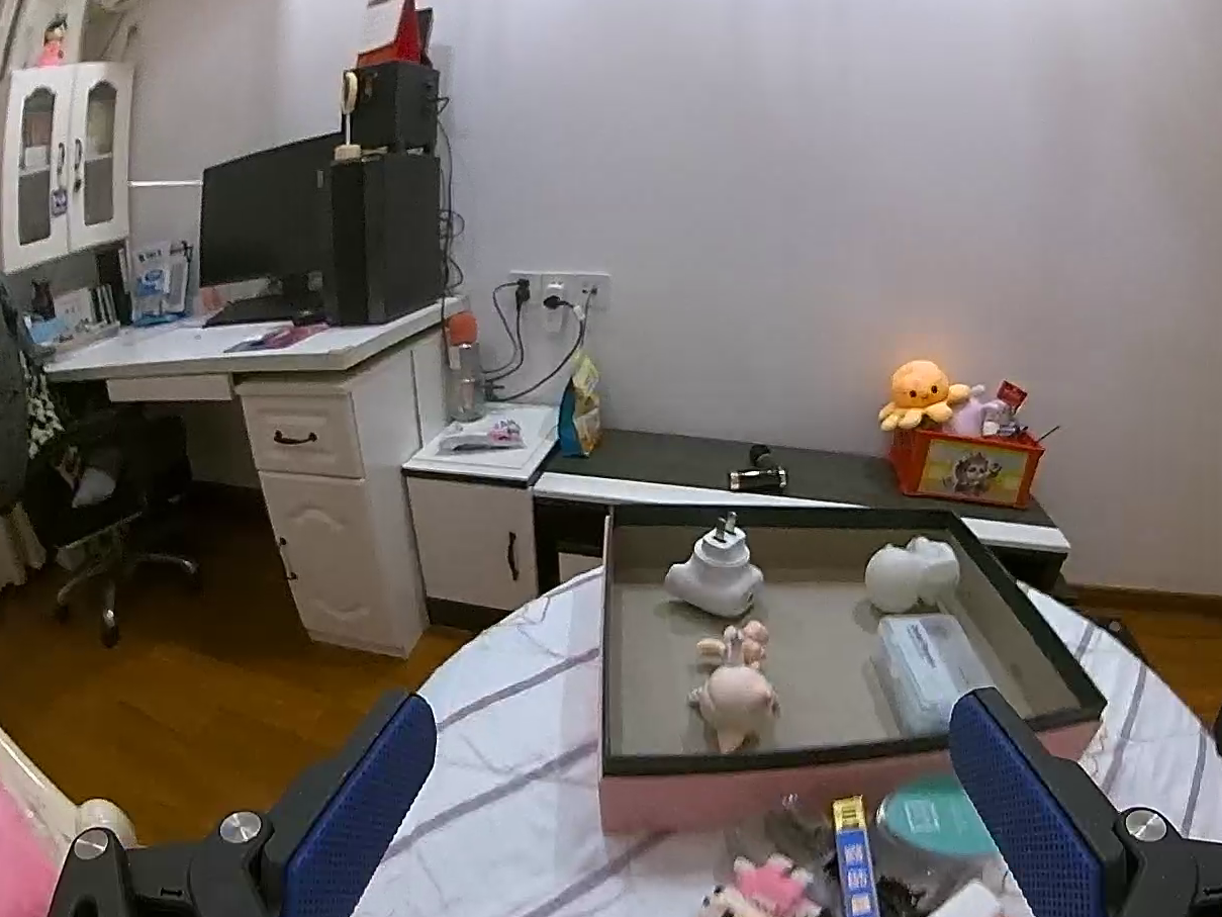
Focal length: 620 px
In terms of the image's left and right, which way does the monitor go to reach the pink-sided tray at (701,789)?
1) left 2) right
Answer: 2)
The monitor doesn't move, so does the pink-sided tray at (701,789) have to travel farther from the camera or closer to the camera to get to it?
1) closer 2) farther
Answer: 2)
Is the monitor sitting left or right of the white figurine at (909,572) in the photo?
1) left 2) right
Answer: 1)
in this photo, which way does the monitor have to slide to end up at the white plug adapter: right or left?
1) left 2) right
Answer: 2)
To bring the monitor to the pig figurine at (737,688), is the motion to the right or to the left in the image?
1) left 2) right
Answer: 2)
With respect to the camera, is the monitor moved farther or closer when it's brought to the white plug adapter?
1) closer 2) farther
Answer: 1)
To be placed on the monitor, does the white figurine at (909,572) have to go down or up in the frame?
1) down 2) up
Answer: 2)
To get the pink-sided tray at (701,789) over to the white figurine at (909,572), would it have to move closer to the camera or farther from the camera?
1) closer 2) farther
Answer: 2)
